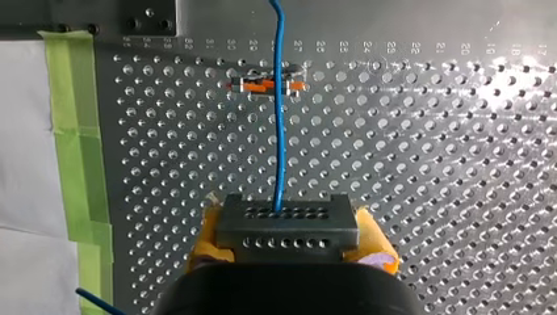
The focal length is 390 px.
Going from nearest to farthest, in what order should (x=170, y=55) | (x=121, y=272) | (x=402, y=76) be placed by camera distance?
(x=402, y=76) → (x=170, y=55) → (x=121, y=272)

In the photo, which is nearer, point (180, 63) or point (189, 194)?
point (180, 63)

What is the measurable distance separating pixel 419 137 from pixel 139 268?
0.318 m

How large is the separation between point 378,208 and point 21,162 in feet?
1.220

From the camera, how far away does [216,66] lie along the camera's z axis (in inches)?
14.31

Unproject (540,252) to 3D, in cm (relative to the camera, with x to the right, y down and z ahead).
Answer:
(24.0, 7.8, 36.6)

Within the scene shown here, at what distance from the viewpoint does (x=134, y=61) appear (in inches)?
14.68

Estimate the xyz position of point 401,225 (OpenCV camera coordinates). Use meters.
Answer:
(0.115, 0.054, 0.377)

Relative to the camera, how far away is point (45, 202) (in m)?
0.427

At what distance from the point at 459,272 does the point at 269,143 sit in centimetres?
22.1

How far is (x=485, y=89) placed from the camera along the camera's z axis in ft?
1.105

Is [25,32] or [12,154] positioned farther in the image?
[12,154]

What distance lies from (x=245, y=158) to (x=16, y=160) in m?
0.247

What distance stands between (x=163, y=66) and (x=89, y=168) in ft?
0.442

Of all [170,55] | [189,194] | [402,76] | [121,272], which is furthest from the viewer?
[121,272]

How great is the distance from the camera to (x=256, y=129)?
373 millimetres

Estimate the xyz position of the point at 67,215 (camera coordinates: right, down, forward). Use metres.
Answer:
(-0.228, 0.051, 0.427)

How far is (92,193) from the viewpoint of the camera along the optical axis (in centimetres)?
41.5

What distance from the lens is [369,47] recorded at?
34.1 cm

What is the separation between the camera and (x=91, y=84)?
0.385 metres

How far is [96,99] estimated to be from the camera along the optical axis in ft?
1.272

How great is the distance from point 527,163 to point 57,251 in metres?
0.484
